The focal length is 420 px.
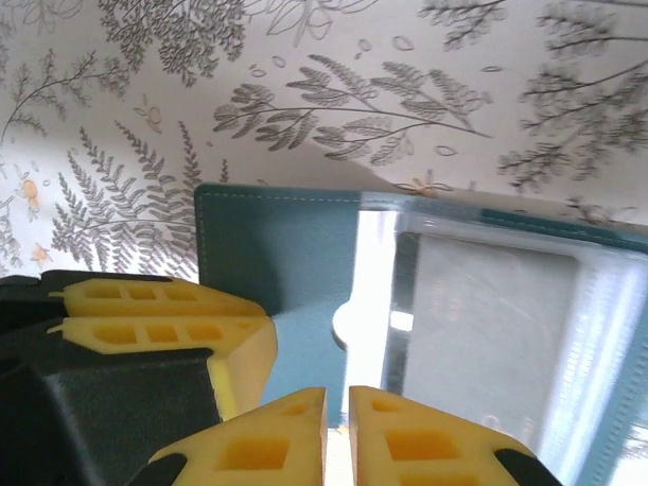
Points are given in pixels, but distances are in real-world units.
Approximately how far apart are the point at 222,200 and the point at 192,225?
0.061 m

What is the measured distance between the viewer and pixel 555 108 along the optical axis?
118mm

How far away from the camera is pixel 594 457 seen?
13.8 centimetres

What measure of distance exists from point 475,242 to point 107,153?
0.186 meters

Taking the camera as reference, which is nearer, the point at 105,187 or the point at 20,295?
the point at 20,295

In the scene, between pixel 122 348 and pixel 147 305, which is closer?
pixel 122 348

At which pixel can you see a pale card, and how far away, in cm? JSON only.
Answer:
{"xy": [489, 322], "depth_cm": 13.4}

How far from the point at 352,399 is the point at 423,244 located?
0.069 meters

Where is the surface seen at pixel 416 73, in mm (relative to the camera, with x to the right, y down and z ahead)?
(30, -55, 134)

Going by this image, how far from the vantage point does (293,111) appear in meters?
0.158

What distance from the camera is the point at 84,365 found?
0.091m

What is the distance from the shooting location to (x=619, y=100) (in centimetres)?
11.1

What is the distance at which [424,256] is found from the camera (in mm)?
138

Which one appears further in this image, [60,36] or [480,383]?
[60,36]

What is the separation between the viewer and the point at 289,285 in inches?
5.99

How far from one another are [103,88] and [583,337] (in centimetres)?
22.9

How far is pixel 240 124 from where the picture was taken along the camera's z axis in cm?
17.2

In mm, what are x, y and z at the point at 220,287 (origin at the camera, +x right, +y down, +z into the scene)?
(-39, 17, 157)
